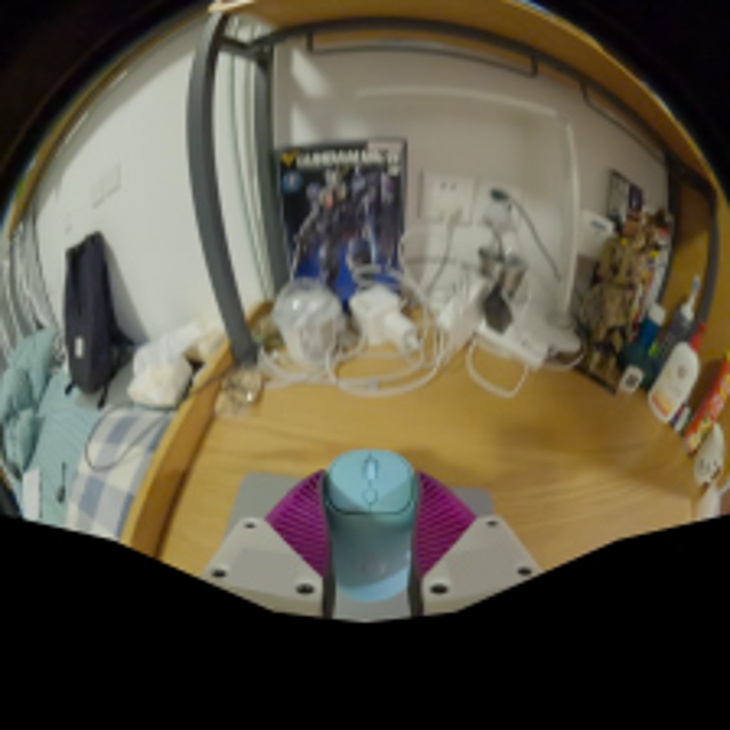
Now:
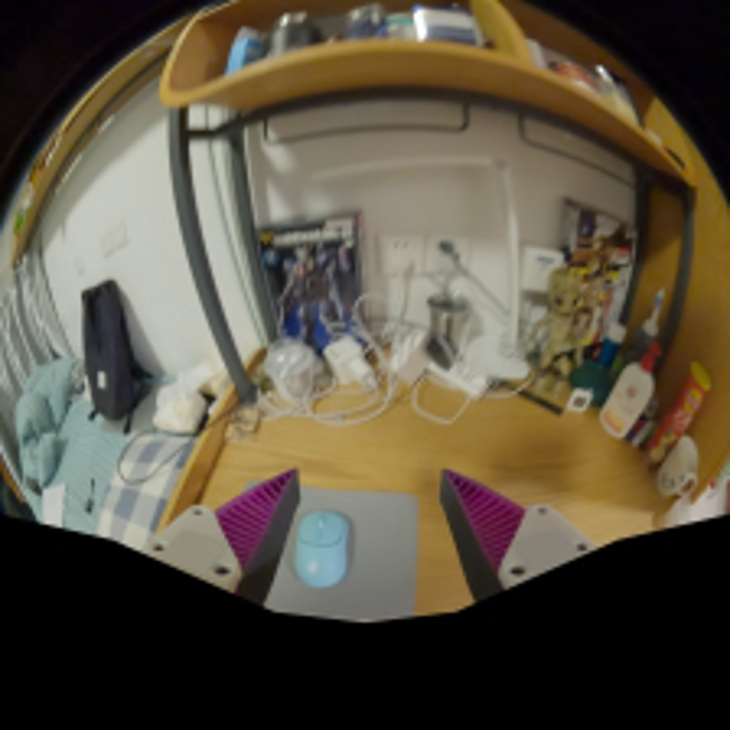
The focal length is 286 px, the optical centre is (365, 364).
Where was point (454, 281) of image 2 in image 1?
[506, 236]
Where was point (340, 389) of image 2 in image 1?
[370, 350]
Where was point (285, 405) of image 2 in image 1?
[297, 369]
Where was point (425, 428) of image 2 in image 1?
[483, 402]
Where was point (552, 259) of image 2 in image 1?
[604, 226]
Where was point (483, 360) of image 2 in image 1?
[535, 327]
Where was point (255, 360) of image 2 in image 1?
[258, 313]
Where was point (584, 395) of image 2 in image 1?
[636, 374]
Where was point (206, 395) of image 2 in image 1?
[192, 361]
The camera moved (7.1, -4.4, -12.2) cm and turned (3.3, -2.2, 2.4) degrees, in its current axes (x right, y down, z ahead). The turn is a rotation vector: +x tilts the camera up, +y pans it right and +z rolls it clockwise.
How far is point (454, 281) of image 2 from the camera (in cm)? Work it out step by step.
In image 1: (506, 236)
Lens distortion: too large to triangulate
Depth ≈ 55.2 cm
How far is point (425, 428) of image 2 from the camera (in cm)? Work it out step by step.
In image 1: (483, 402)
Lens distortion: too large to triangulate
Depth ≈ 46.3 cm
